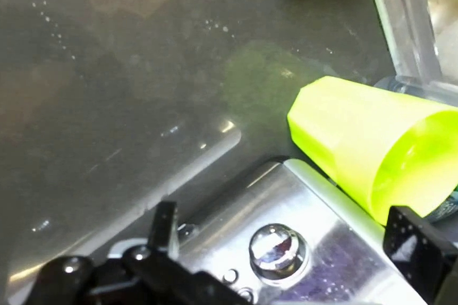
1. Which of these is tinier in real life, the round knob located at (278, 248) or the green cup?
the round knob
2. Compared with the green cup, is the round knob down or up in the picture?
down
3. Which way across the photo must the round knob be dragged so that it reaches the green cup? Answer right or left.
right
